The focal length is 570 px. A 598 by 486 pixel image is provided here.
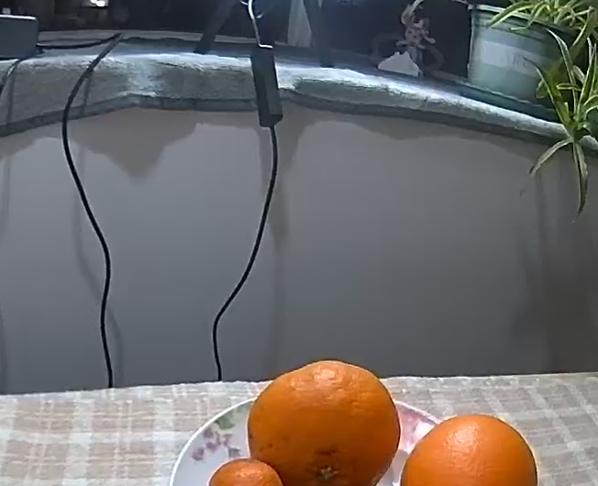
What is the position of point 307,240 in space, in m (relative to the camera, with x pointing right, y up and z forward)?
(0.008, 0.002, 0.540)

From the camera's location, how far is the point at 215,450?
0.264 m

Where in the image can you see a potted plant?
(545, 30)

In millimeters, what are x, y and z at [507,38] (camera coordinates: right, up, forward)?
(234, 244, 586)

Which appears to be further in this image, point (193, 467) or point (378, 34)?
point (378, 34)

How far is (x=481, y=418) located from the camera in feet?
0.789

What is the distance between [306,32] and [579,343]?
0.860 metres

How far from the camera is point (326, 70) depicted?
51.1 cm

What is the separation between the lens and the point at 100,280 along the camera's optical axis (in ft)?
1.623

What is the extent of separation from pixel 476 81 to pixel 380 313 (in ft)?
0.995

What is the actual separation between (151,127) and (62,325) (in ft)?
0.669

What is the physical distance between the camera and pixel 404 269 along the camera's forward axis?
0.580 metres

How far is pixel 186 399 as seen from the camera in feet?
1.115

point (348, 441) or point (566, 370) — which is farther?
point (566, 370)

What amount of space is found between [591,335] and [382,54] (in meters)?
0.777

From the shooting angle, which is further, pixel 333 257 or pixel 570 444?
pixel 333 257

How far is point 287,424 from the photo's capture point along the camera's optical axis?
0.790 feet

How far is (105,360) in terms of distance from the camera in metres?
0.525
